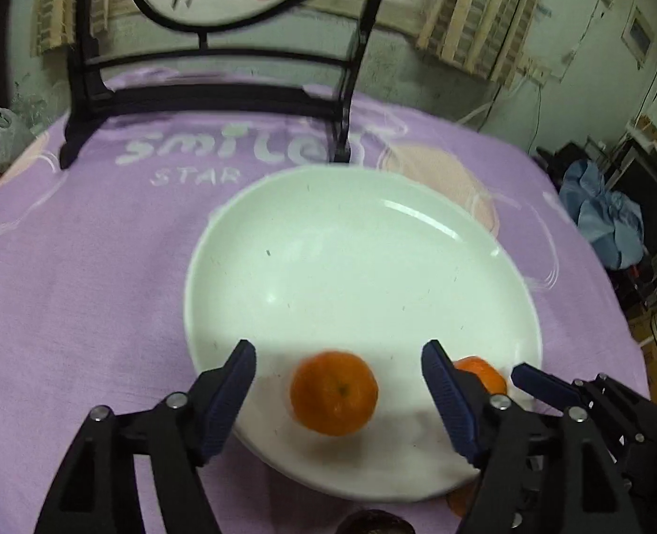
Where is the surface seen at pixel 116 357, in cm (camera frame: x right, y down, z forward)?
(-13.1, 5.5, 13.6)

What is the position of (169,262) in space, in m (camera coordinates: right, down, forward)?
(-0.112, -0.003, 0.183)

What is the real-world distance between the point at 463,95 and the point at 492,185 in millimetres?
747

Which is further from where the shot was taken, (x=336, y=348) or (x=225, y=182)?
(x=225, y=182)

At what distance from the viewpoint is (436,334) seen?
0.643 feet

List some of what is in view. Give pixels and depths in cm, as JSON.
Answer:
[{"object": "white oval plate", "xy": [361, 233], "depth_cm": 23.8}, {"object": "black wooden stand", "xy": [215, 96], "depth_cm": 27.6}]

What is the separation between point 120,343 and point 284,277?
0.400ft

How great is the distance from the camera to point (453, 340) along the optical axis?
0.643ft

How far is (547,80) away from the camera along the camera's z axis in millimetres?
713

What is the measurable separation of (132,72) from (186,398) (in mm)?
554

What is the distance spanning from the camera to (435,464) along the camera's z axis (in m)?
0.127

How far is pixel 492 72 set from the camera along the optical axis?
2.024 feet

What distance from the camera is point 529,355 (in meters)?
0.173

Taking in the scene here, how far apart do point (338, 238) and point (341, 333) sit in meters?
0.080

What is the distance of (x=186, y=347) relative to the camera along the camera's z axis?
6.06 inches

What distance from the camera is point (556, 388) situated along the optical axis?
12.3cm

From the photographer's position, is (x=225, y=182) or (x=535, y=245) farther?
(x=535, y=245)

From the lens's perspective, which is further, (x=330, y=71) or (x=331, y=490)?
(x=330, y=71)
